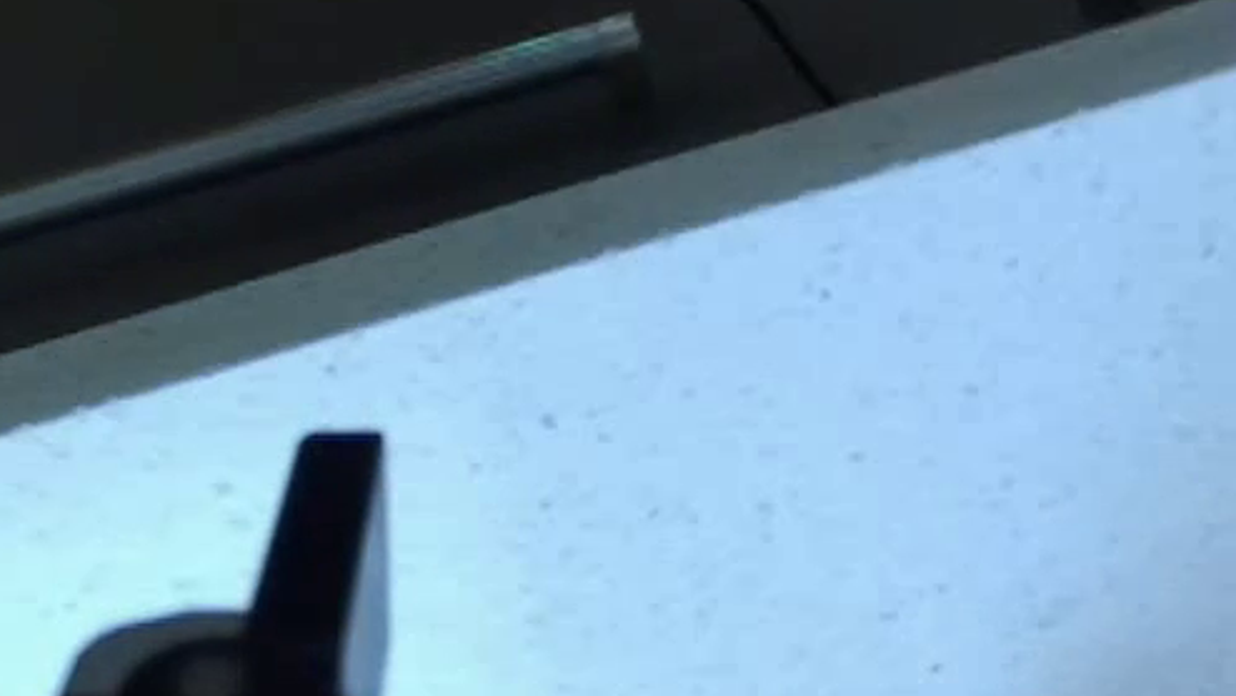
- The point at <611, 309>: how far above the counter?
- 0.0 cm.
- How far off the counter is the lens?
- 33.2 cm.
